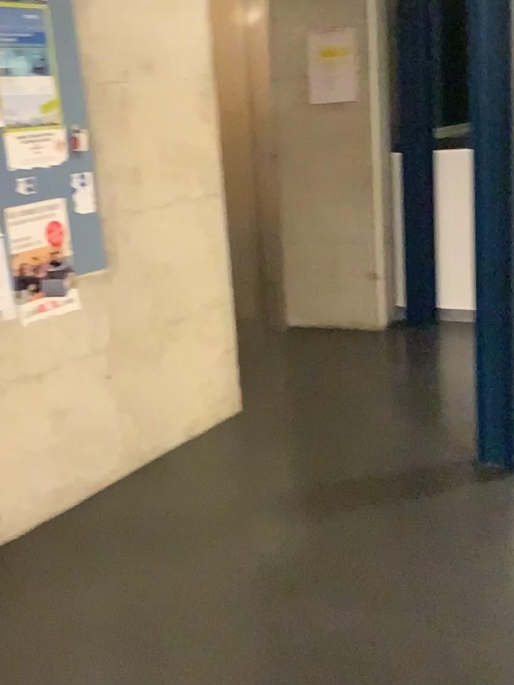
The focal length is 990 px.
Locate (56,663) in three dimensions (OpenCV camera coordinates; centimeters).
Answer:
(-54, 87, 266)

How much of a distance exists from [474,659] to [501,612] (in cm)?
26

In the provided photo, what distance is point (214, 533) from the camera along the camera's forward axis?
11.2 feet

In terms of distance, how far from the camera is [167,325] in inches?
164

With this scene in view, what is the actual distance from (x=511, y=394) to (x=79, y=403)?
160 centimetres

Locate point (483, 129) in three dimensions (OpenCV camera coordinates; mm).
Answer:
(786, -738, 3458)

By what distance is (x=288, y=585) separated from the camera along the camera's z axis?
302 cm

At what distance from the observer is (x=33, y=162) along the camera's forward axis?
11.2 feet

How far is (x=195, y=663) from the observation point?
2628 mm

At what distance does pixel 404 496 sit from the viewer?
3619 mm

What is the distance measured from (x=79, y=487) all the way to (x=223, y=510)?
22.5 inches

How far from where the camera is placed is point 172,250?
13.7 ft

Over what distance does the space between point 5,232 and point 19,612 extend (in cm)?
126

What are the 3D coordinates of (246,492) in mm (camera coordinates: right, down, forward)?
(-39, 567, 3745)

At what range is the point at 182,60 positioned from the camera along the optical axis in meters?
4.10

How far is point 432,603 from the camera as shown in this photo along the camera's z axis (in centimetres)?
285
